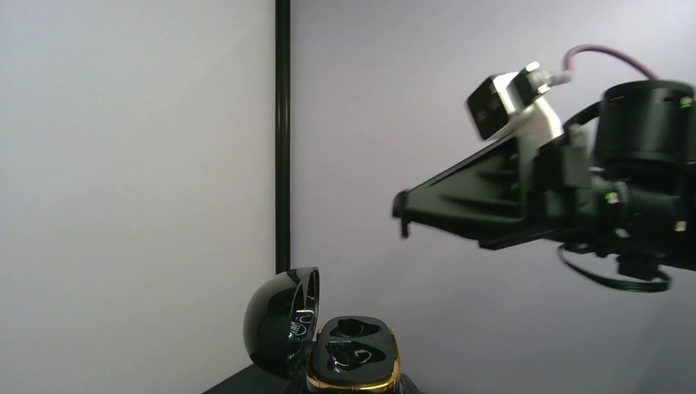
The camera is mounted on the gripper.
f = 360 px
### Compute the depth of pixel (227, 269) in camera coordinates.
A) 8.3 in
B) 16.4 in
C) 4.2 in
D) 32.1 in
D

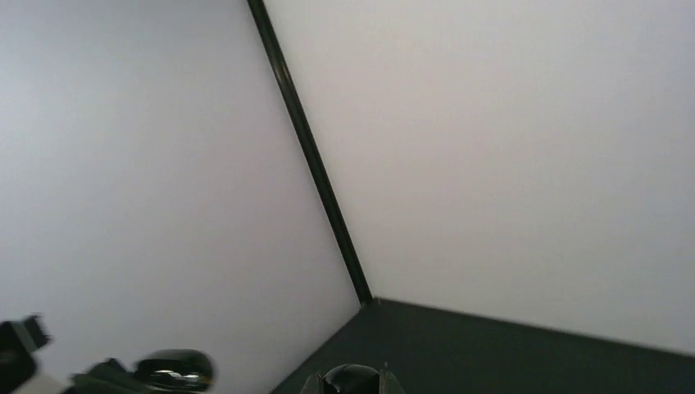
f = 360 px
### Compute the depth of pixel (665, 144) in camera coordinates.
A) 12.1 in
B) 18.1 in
B

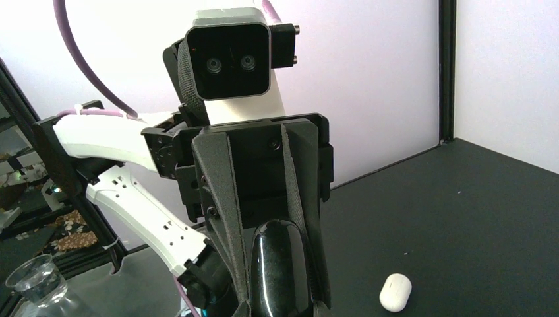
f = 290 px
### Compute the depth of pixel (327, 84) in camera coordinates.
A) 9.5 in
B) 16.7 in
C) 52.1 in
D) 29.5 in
D

